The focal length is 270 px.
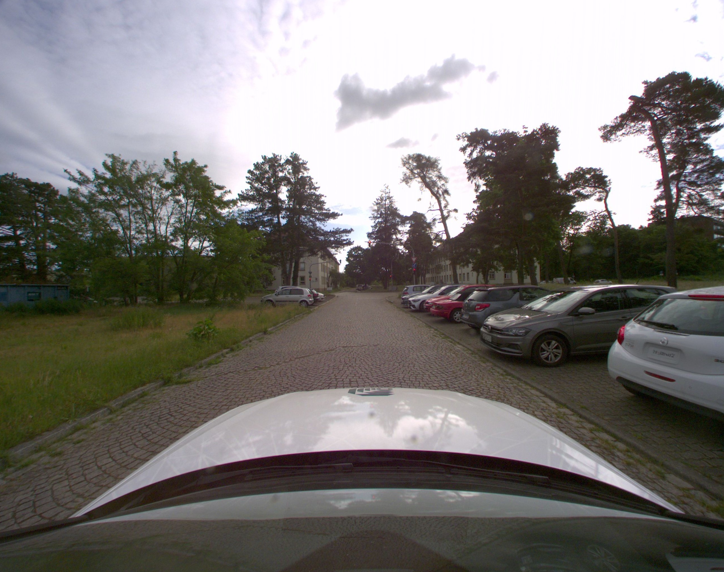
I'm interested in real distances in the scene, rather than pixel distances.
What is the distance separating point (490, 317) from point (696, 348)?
11.4 feet

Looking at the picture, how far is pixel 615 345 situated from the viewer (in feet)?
11.5

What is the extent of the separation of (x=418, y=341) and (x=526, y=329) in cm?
281

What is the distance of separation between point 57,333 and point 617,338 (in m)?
15.2

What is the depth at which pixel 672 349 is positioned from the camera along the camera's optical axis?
286cm

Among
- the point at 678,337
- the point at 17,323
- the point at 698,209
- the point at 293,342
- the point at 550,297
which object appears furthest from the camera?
the point at 698,209

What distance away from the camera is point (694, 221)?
40.7 m

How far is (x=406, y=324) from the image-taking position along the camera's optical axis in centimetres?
1025

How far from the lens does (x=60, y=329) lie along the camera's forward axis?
1025 cm

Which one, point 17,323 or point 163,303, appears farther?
point 163,303

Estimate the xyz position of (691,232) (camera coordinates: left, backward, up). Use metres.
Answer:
(-50.16, -40.48, 8.04)

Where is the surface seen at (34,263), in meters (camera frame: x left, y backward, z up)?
(45.53, -38.75, 3.13)

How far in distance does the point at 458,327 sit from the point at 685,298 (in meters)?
6.59

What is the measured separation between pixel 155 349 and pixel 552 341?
7955mm

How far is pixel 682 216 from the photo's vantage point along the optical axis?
40.5 meters

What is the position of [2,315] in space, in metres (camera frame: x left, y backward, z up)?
(13.94, -10.83, -1.12)

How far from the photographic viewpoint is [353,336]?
800 cm

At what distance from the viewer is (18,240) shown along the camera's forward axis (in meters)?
39.6

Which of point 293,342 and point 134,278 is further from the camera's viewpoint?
point 134,278

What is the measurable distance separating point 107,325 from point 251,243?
27.4 ft

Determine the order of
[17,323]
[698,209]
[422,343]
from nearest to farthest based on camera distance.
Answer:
[422,343]
[17,323]
[698,209]

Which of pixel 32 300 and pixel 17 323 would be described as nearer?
pixel 17 323

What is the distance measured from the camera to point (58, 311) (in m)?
14.7
